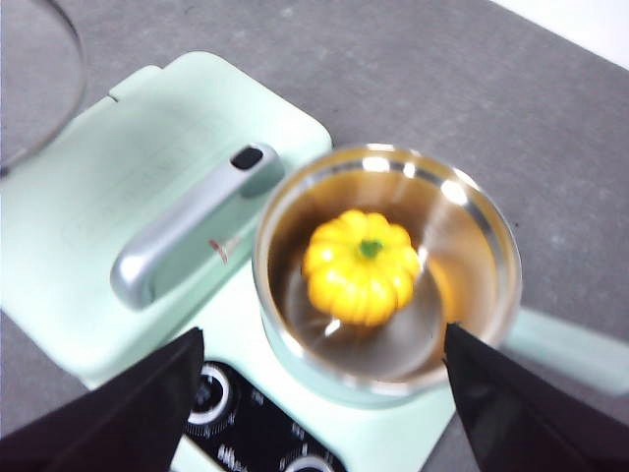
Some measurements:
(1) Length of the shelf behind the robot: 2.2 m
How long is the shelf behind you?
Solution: 2.2 m
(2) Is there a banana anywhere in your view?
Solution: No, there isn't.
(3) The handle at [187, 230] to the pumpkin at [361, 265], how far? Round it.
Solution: 11 centimeters.
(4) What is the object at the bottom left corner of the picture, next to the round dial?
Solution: It is one of the dark fingers of your own gripper.
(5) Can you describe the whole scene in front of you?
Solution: A metal pot with a small yellow pumpkin inside sits on a pale green toy-like appliance, which rests on a dark grey surface. The appliance has a silver bar and a black panel with round dials. Two dark gripper fingers show at the bottom of the view.
